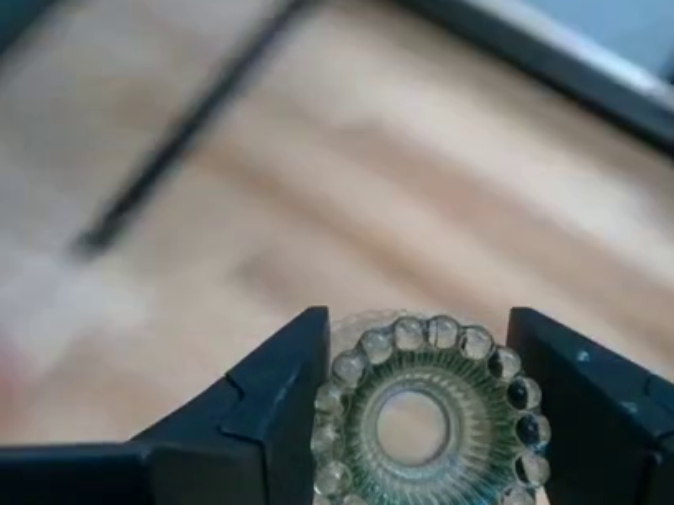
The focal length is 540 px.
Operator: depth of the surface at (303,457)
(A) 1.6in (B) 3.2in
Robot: (B)
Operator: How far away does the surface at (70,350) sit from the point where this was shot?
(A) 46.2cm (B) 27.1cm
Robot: (B)
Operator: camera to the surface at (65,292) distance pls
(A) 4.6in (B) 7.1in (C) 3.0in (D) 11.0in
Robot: (D)
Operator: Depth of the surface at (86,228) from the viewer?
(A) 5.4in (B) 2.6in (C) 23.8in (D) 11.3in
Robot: (D)
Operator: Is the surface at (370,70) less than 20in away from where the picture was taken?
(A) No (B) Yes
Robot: (B)
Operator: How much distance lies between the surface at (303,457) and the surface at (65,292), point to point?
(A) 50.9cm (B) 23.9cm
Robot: (B)
